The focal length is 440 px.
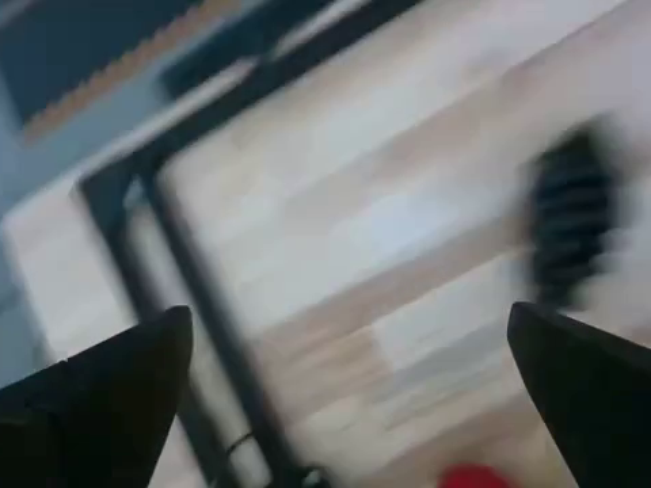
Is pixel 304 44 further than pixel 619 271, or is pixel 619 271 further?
pixel 304 44

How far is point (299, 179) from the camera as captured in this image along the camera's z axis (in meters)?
0.398

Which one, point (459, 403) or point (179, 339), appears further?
point (459, 403)

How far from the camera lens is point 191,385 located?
0.384 meters

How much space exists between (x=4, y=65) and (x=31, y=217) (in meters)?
1.572

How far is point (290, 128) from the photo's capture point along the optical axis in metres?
0.405

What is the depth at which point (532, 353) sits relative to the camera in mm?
98

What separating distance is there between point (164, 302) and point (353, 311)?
0.174 metres

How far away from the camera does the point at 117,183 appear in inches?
16.13

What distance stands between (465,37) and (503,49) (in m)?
0.034

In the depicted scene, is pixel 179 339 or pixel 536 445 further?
pixel 536 445

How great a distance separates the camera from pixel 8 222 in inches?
17.44

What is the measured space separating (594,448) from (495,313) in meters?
0.289

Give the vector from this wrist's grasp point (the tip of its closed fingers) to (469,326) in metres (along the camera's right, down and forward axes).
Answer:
(0.110, 0.046, 0.247)

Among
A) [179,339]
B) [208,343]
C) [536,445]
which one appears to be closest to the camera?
[179,339]

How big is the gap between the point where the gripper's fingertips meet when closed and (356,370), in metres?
0.273

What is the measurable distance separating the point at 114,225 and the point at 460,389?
1.115 ft

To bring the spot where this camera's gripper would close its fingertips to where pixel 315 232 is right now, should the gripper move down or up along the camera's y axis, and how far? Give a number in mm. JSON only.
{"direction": "up", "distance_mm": 30}

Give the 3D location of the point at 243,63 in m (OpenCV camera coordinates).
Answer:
(-0.077, -0.169, 0.408)

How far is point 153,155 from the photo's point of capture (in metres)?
0.413

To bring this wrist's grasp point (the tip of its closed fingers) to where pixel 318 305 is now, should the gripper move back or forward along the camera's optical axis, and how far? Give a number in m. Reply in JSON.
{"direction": "forward", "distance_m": 0.271}

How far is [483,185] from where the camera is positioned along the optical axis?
37.0cm

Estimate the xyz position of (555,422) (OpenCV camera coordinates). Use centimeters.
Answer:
(4.7, 3.7, 9.1)

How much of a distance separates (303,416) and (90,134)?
144.1 centimetres

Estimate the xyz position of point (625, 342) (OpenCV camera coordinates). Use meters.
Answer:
(0.056, 0.018, 0.083)

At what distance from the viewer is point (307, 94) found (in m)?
0.407

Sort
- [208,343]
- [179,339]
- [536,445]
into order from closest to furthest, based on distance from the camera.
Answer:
[179,339] → [536,445] → [208,343]
